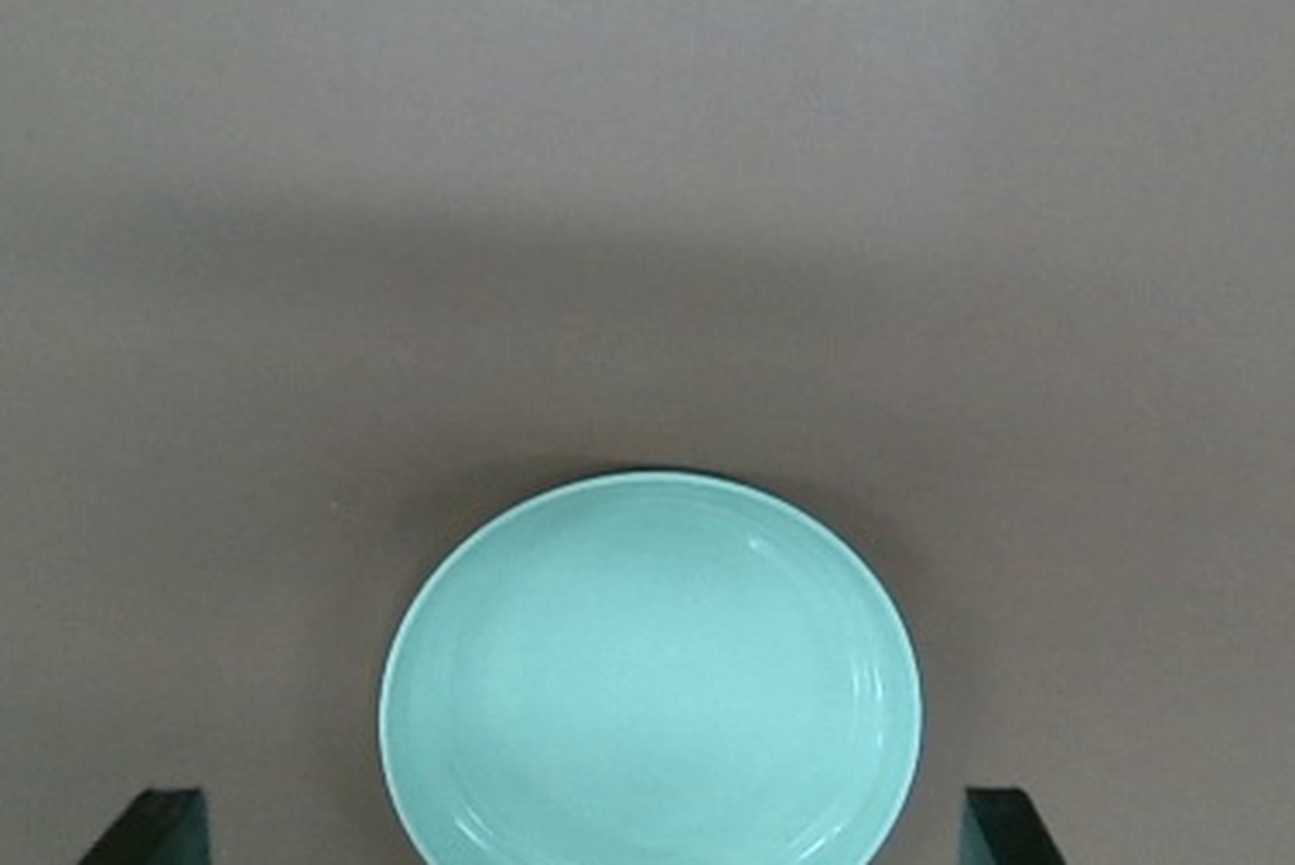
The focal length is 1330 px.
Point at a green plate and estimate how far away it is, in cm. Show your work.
Location: (647, 702)
Edge pixels: (380, 717), (920, 717)
Span in pixels = 920 − 380 = 540 px
True span ≈ 19.7 cm
Distance = focal length × true span ÷ span in pixels = 1330 × 19.7 ÷ 540 = 48.5 cm
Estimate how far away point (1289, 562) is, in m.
0.506
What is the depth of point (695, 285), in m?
0.474
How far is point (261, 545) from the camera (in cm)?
48.9
